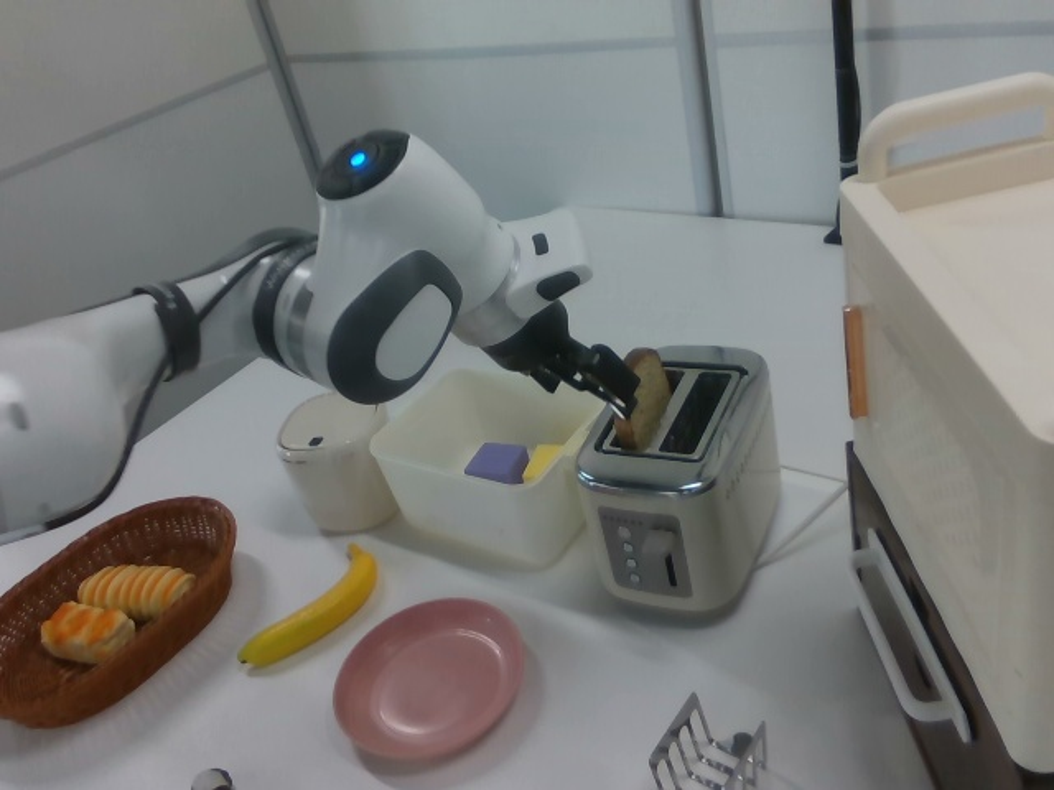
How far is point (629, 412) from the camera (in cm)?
87.5
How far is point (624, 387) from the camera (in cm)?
83.6
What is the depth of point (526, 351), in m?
0.792
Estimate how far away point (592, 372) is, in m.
0.802
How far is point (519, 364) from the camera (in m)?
0.804
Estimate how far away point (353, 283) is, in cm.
65.0
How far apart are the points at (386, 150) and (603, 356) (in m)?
0.251
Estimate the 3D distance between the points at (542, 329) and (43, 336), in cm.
36.3
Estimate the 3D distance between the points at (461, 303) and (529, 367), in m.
0.108
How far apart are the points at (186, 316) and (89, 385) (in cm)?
15.1
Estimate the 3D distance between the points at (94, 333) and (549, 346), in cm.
34.0
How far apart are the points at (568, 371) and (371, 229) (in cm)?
24.7
